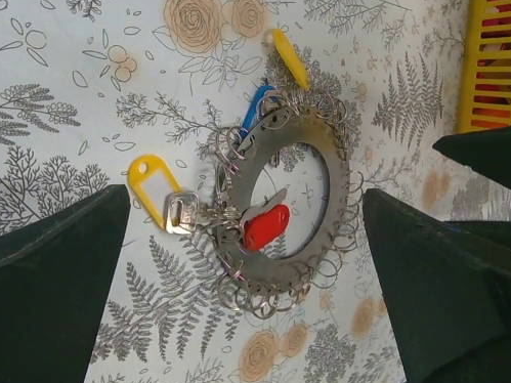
Which appears later when sweeping across the photo from right to left, the red key located at (268, 225) or the yellow tag located at (152, 181)? the yellow tag
Which direction word would guide someone correctly about where the yellow tag located at (152, 181) is relative to the red key located at (268, 225), right or left? left
